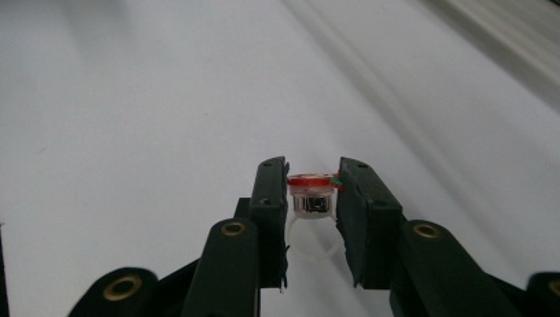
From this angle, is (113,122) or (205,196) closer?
(205,196)

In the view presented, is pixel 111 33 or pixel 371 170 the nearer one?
pixel 371 170

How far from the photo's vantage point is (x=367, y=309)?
121 mm

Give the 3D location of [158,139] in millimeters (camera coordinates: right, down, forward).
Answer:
(-71, -11, 176)

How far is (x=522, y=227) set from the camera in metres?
0.122

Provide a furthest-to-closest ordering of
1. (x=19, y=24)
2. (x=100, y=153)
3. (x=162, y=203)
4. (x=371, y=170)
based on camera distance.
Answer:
(x=19, y=24)
(x=100, y=153)
(x=162, y=203)
(x=371, y=170)

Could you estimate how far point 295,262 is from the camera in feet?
0.438

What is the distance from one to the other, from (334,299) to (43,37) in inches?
11.15

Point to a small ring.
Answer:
(310,201)

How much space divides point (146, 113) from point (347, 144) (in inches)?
4.90

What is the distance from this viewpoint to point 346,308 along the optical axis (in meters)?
0.122

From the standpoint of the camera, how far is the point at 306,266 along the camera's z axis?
0.432 feet

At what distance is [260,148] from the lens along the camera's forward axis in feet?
0.527

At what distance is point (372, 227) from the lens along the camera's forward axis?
71mm

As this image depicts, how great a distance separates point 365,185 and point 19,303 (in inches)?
7.11

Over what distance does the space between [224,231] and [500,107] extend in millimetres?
149

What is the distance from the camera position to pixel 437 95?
6.05 inches

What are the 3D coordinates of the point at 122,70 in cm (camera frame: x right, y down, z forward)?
(-10.8, -6.0, 20.5)
